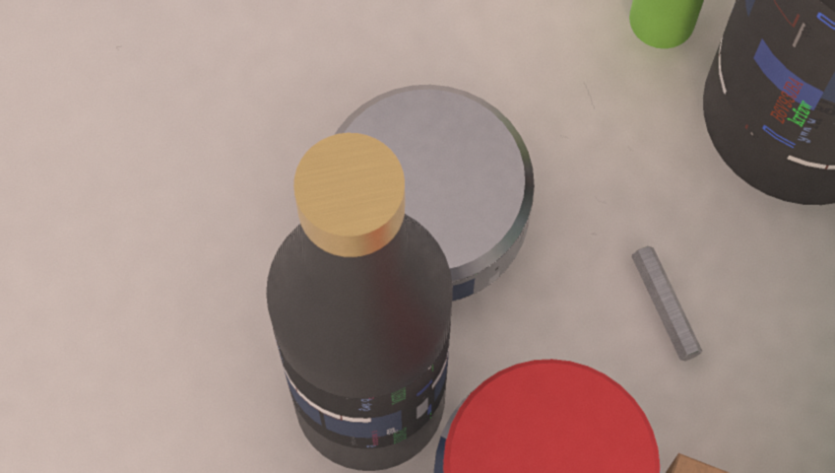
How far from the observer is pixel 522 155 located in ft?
2.212

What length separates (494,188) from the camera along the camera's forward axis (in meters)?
0.669

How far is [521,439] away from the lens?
55.1 centimetres

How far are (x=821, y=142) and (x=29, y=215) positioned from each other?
320mm

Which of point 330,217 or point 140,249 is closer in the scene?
point 330,217

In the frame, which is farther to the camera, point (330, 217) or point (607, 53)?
point (607, 53)

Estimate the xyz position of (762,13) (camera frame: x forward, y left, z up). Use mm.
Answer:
(607, -123, 80)

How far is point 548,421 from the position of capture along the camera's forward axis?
553 millimetres

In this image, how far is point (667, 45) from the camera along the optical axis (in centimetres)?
72.5

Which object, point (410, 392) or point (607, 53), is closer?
point (410, 392)

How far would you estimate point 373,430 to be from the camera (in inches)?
23.65

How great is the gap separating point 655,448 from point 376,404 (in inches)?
3.66

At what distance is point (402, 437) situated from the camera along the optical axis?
0.624 meters

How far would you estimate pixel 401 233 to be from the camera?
481 mm

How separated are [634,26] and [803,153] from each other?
0.346 ft

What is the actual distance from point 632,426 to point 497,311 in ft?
0.472

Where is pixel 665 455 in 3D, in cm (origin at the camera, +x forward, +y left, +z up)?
(66.8, -9.7, -8.6)

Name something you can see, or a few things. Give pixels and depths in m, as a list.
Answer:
- bottle (360, 308): 0.507 m
